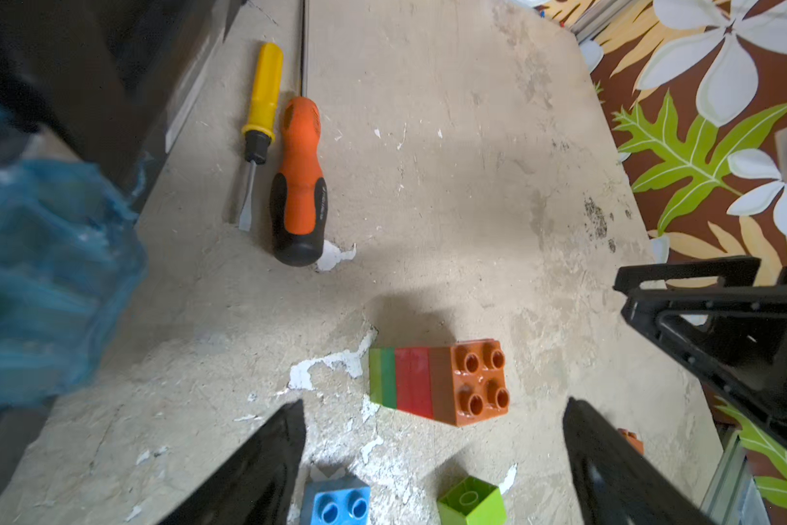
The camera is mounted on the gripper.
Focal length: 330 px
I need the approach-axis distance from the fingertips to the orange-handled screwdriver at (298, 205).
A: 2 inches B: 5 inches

B: 5 inches

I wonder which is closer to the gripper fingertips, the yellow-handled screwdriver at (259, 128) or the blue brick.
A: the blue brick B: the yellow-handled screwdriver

A: the blue brick

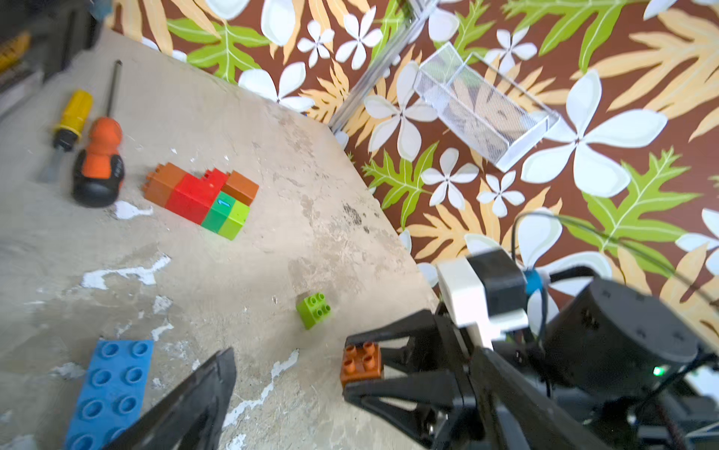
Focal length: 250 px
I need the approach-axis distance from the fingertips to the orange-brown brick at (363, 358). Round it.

3 inches

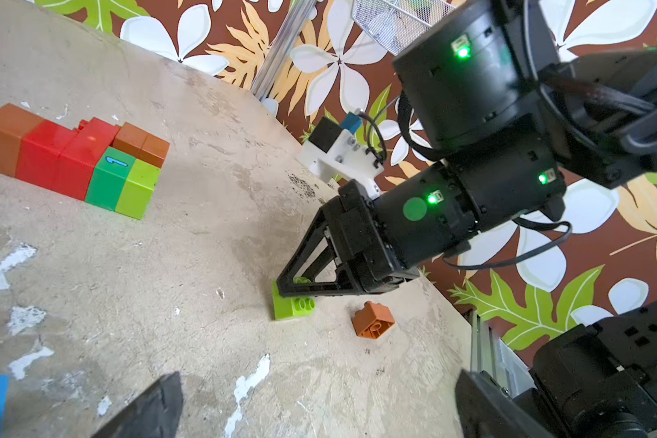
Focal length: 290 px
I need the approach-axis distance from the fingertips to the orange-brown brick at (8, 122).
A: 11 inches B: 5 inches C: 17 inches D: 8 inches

B: 5 inches

